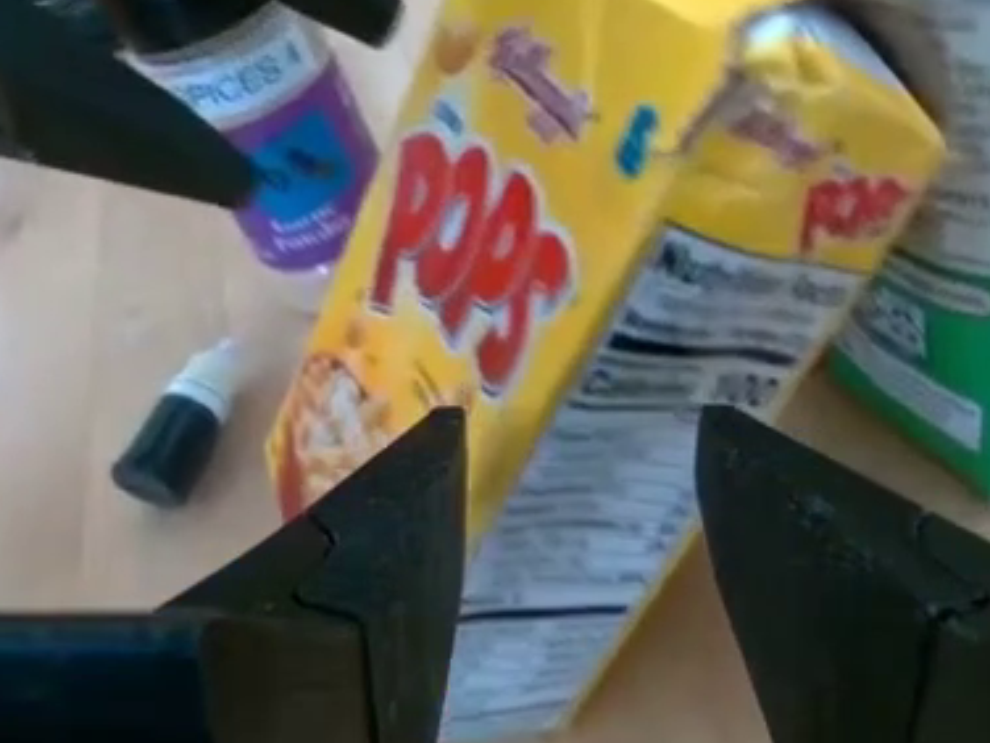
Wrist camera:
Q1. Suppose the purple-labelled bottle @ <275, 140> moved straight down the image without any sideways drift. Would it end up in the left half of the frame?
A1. yes

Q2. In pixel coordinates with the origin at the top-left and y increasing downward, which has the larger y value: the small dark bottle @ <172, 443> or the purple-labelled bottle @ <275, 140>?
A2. the small dark bottle

